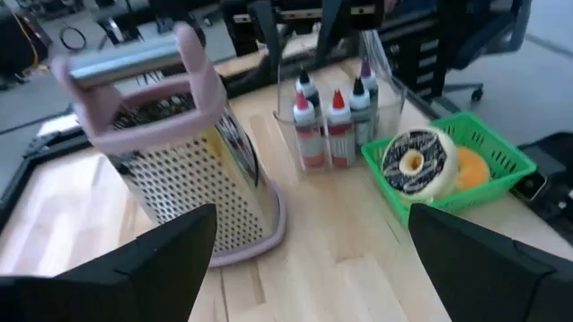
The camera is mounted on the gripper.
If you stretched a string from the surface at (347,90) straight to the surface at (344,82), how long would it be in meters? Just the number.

0.028

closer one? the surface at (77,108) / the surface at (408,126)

surface at (77,108)

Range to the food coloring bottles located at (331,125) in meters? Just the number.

0.378

